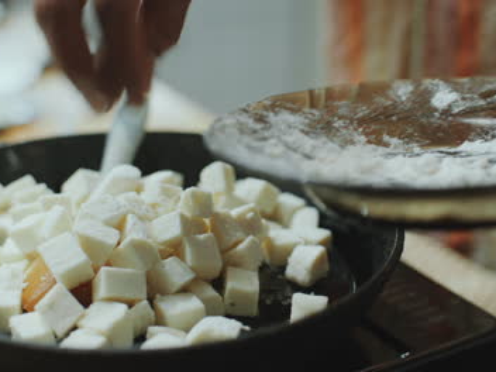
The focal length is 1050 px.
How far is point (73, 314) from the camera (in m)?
0.462
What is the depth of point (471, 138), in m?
0.434
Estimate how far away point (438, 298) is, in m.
0.513
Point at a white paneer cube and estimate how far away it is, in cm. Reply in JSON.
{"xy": [214, 330], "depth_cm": 44.6}
